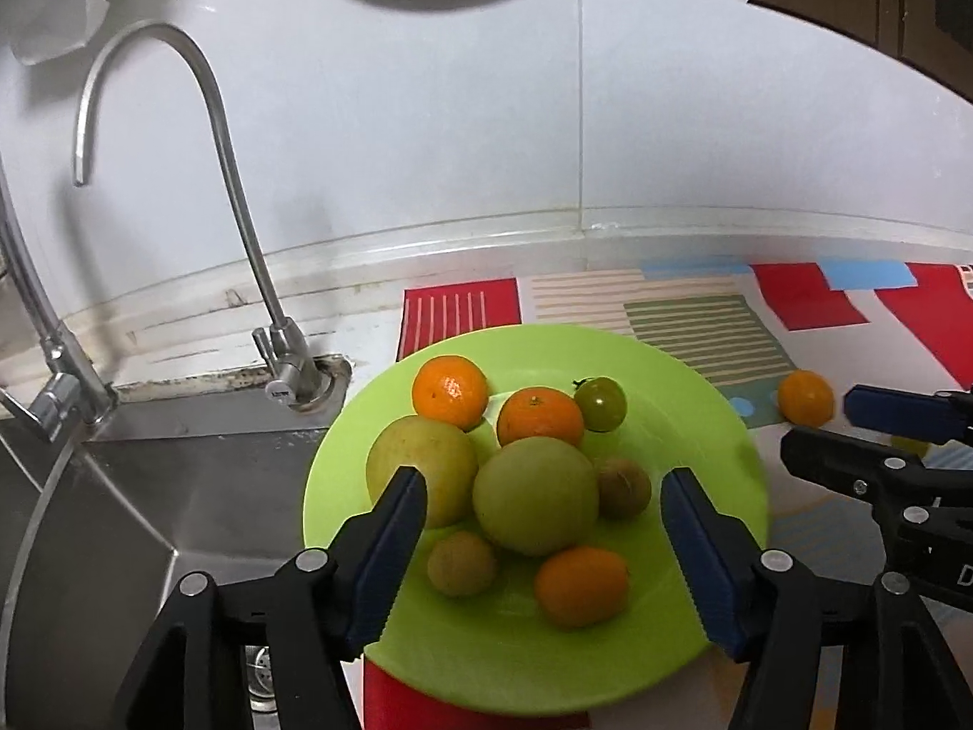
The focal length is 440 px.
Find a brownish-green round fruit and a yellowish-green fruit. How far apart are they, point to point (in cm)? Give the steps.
Brownish-green round fruit: at (463, 561), depth ≈ 15.2 cm
Yellowish-green fruit: at (534, 496), depth ≈ 15.3 cm
Gap in the image plane ≈ 3.8 cm
Depth gap = 15.3 - 15.2 = 0.1 cm
Distance = sqrt(gap in the image plane^2 + depth gap^2) = sqrt(3.8^2 + 0.1^2) = 3.8 cm
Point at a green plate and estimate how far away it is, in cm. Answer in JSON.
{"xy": [486, 651], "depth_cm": 13.7}
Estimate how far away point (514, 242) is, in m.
0.333
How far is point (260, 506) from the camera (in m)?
0.220
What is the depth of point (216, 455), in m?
0.247
